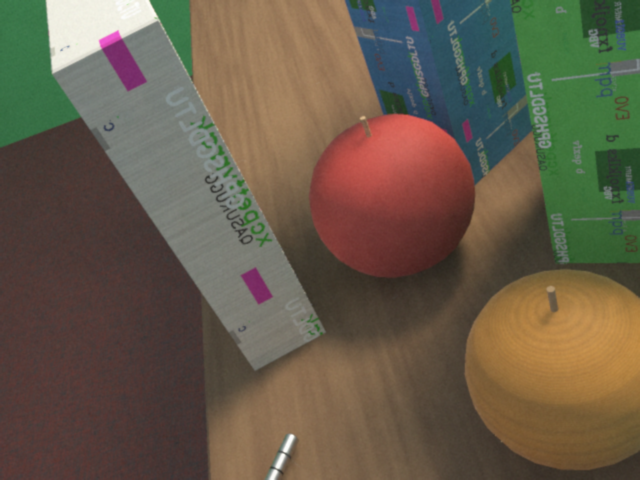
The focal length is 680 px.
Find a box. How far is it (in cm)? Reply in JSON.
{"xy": [179, 168], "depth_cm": 26.2}
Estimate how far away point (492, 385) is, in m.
0.227
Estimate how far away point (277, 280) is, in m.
0.310
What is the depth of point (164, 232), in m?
0.276
